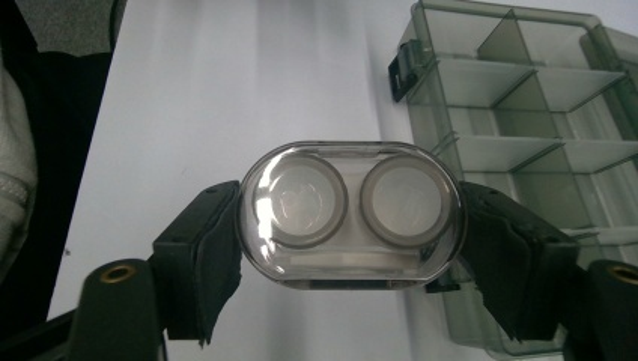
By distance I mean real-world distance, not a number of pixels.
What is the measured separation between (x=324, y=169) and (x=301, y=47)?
16.4 cm

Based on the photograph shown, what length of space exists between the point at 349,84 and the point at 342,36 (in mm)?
41

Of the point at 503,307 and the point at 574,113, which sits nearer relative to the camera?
the point at 503,307

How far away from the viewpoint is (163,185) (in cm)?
16.9

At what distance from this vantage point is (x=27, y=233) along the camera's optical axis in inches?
7.72

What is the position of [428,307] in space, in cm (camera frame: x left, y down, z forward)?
(-5.7, 6.6, 16.9)

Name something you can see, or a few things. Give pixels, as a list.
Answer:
- box [518,136]

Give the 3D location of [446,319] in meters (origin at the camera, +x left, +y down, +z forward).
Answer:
(-0.066, 0.072, 0.168)

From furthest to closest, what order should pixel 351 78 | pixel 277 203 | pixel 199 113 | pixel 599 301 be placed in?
pixel 351 78 > pixel 199 113 > pixel 277 203 > pixel 599 301

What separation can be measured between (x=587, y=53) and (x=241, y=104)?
237 mm

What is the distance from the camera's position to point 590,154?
188 mm

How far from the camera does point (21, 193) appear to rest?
0.538 ft

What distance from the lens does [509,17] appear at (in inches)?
8.18

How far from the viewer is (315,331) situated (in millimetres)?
157

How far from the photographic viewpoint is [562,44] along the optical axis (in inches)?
9.24

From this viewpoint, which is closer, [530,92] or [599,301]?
[599,301]

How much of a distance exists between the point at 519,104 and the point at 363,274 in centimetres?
17.8

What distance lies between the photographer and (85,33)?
1.06 meters
